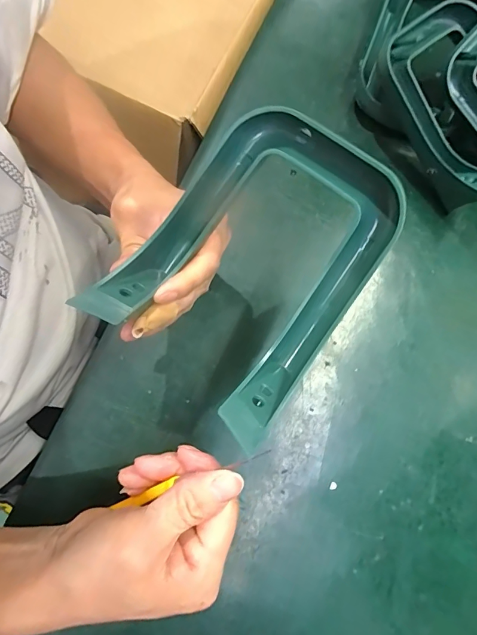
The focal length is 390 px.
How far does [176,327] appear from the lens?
0.340 metres

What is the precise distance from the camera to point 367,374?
33.9cm

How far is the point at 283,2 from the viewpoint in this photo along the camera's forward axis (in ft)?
1.395

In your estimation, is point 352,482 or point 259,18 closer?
point 352,482

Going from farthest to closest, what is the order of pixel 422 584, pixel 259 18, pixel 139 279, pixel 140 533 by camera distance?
pixel 259 18
pixel 422 584
pixel 139 279
pixel 140 533

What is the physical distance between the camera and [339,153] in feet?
0.707

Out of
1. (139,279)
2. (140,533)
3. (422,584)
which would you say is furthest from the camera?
(422,584)

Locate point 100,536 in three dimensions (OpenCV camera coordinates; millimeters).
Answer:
(-66, 105, 189)

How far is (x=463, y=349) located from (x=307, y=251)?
0.525 feet

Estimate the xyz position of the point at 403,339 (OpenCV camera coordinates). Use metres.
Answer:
(0.143, 0.019, 0.342)

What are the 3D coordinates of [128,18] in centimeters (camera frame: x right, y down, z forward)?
(-14.5, -39.2, 51.7)

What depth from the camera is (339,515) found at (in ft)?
1.034

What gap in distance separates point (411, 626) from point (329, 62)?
51.5 centimetres

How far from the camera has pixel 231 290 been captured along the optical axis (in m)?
0.350

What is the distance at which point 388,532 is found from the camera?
311 millimetres

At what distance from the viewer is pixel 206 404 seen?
32.8 centimetres

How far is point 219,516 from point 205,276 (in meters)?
0.137

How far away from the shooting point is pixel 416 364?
33.8 cm

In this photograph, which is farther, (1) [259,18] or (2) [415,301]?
(1) [259,18]

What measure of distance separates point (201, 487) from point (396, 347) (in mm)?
219

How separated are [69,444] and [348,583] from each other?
243 mm

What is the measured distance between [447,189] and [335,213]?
3.80 inches

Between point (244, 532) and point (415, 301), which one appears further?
point (415, 301)
